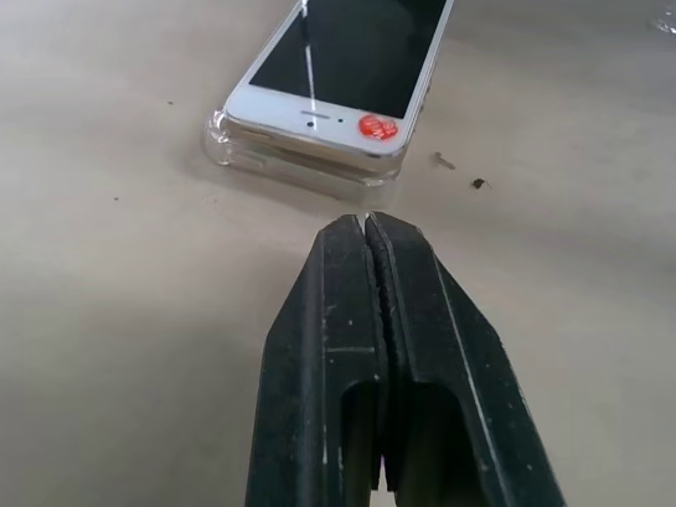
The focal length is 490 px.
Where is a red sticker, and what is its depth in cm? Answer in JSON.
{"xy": [377, 128], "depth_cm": 14.4}
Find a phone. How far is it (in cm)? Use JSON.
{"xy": [334, 91], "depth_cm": 15.3}
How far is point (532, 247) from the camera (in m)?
0.131
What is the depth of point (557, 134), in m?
0.163
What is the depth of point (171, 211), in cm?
12.9
